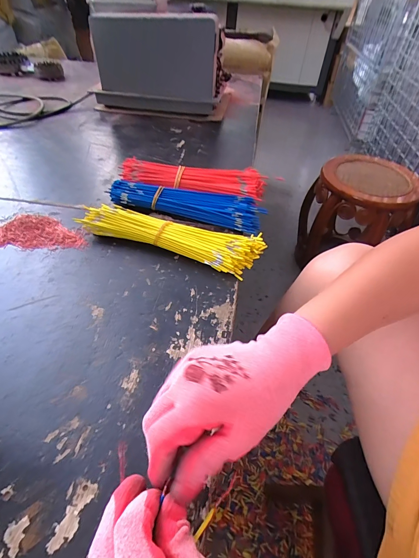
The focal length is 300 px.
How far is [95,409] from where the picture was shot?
286mm

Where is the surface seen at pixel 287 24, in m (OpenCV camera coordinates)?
(0.562, -1.827, 2.152)

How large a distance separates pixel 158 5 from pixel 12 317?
0.797m

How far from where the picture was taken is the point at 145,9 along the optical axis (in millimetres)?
718

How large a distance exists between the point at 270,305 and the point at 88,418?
2.823 feet

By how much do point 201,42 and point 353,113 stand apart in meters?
1.567

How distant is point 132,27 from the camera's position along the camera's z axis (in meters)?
0.692

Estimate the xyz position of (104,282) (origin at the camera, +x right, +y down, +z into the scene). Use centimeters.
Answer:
(-13.8, 0.5, 39.7)

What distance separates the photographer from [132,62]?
740mm

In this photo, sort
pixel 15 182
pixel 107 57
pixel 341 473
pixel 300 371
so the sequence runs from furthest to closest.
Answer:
1. pixel 107 57
2. pixel 15 182
3. pixel 341 473
4. pixel 300 371

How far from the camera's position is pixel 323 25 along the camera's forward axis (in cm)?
210.8

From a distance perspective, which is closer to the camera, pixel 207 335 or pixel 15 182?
pixel 207 335

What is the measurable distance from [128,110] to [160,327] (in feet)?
2.328

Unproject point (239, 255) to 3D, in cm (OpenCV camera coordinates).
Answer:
(4.1, -3.2, 41.0)

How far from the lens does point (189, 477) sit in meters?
0.194

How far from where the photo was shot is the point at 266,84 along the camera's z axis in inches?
45.33

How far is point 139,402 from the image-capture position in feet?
0.955

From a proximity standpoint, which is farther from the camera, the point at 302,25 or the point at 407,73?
the point at 302,25

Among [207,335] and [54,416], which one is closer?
[54,416]

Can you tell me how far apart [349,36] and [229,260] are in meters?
2.484

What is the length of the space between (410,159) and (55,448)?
1262 millimetres

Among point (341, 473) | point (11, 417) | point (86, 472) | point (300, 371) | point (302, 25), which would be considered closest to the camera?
point (300, 371)

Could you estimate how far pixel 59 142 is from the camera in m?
0.686
